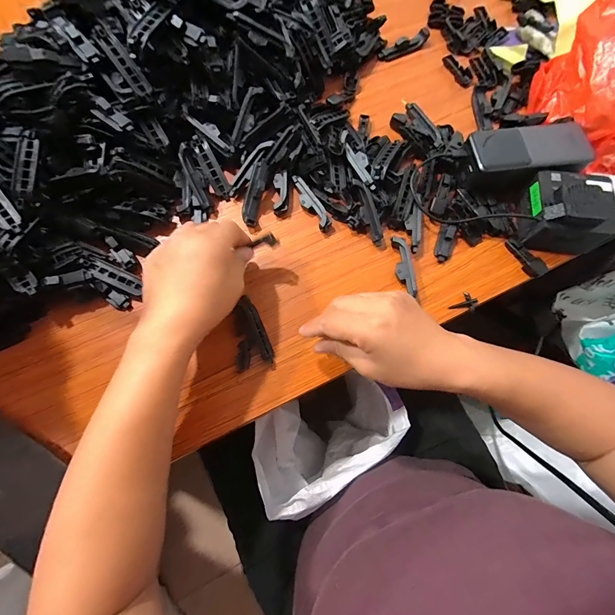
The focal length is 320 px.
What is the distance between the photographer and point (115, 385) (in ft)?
0.75

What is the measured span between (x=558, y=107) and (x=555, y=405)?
36.0 centimetres

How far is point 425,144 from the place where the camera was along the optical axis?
388mm

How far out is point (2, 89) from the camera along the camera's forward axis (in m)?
0.30

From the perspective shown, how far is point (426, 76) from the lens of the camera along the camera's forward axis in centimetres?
44.0

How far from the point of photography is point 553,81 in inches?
15.40

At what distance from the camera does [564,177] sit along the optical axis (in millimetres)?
339

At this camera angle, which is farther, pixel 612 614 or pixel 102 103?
pixel 102 103

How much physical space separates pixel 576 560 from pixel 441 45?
58.3 centimetres

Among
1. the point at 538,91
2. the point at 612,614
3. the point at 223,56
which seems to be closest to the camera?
the point at 612,614

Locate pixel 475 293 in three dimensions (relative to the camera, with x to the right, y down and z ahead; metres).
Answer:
(0.182, -0.015, 0.349)

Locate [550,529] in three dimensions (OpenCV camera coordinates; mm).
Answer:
(146, 133, 193)

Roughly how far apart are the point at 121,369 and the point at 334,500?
293 millimetres

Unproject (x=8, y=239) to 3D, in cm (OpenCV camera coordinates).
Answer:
(-27.4, -6.2, 29.5)

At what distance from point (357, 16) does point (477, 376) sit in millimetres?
486

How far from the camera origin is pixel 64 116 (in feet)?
1.04

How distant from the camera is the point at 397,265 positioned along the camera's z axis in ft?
1.13

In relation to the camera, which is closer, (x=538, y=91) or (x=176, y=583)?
(x=538, y=91)

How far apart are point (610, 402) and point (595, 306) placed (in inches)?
14.58

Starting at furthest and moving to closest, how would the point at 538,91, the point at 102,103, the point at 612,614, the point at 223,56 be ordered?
the point at 538,91
the point at 223,56
the point at 102,103
the point at 612,614

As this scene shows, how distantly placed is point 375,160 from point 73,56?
318mm

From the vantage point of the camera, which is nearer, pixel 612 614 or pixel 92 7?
pixel 612 614

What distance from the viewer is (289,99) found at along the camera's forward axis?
14.43 inches
